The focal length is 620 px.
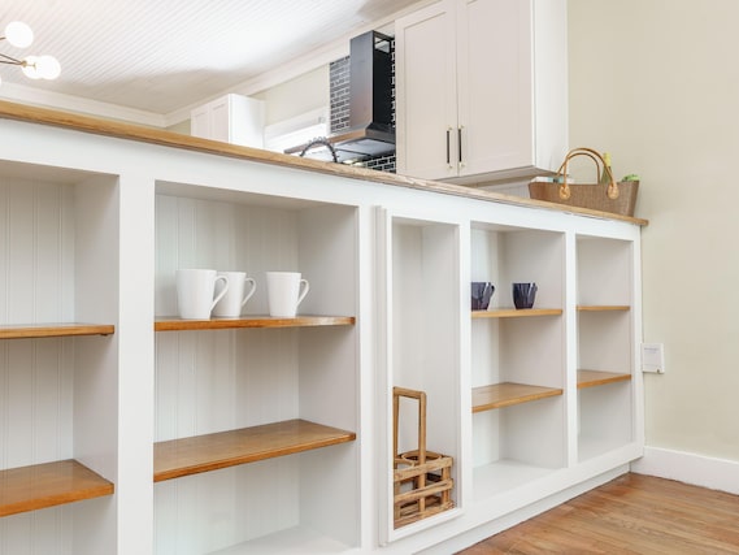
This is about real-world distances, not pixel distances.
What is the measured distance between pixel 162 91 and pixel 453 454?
459 centimetres

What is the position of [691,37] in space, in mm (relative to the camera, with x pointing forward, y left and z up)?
(2580, -1343, 1002)

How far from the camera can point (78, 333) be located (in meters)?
1.20

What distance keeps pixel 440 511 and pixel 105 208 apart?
3.96 ft

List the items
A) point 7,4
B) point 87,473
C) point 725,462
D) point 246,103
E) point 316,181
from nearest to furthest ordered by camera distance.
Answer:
1. point 87,473
2. point 316,181
3. point 725,462
4. point 7,4
5. point 246,103

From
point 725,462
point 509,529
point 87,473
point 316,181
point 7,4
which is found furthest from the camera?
point 7,4

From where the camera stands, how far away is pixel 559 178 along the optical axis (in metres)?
2.69

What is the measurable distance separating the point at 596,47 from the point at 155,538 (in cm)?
272

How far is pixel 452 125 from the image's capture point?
316 cm

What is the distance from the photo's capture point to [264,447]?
1.47 meters

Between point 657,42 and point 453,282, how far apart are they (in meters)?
1.64

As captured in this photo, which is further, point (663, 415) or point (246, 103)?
point (246, 103)

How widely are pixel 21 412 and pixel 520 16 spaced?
8.37ft

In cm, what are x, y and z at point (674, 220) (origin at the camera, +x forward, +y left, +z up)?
(261, -129, 24)

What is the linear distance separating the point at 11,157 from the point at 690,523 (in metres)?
2.19

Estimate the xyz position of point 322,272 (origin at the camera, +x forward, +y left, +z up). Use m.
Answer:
(1.73, 0.13, 0.01)

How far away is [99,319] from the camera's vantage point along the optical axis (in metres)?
1.31

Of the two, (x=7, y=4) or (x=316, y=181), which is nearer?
(x=316, y=181)

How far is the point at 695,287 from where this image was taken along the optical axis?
2539mm

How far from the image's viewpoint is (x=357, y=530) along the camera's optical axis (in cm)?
160

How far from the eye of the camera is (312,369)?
69.4 inches

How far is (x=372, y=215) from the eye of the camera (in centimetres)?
166

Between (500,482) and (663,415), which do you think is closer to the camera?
(500,482)
